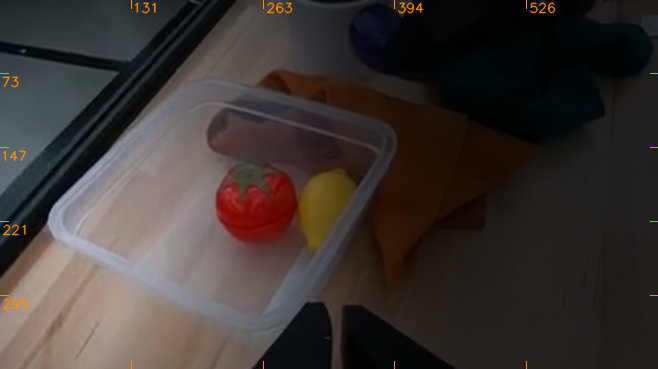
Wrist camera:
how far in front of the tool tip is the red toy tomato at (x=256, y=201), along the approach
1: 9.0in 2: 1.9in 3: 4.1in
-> 1: 9.0in
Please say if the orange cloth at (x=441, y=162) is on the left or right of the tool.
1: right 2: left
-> 1: right
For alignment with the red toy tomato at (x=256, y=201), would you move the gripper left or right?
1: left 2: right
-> 1: left
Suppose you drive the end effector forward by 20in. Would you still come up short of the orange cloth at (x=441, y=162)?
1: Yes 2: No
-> 2: No
